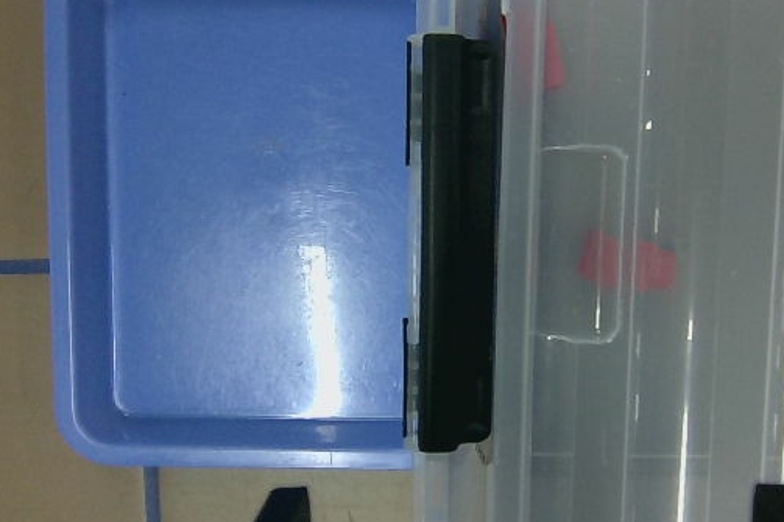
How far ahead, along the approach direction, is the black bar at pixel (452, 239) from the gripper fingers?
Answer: About 0.155 m
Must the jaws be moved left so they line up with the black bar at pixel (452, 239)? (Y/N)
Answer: Y
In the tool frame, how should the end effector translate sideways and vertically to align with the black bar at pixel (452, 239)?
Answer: Left: 0.024 m, up: 0.039 m
